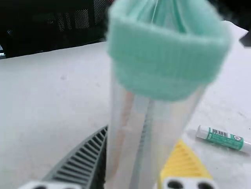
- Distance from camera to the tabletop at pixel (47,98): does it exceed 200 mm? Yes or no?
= yes
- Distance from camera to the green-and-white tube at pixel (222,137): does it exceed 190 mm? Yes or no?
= yes
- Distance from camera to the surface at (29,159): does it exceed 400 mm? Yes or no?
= no
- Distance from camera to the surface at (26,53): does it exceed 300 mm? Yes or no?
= yes
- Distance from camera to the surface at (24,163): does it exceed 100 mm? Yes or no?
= yes
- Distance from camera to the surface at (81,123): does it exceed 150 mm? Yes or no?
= yes
